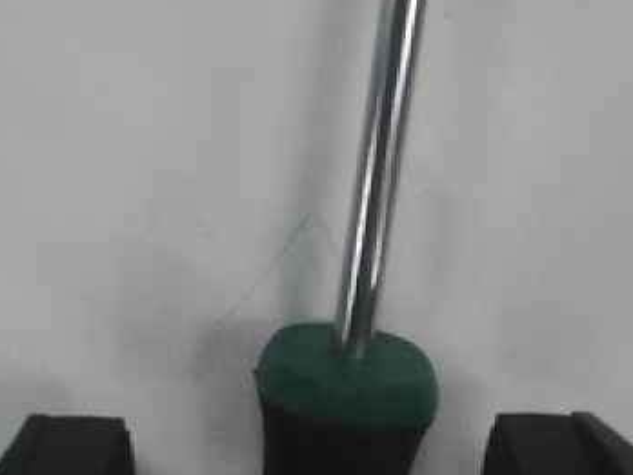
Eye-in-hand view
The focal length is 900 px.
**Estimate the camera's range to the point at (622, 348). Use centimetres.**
Maybe 14.6 cm.

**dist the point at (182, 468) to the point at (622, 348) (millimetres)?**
74 mm or so.

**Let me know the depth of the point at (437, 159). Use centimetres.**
That's 13.9 cm.

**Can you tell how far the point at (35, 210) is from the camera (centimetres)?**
Roughly 14.0 cm.

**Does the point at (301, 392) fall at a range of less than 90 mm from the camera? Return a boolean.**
false

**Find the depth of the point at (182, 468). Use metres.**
Close to 0.151 m.

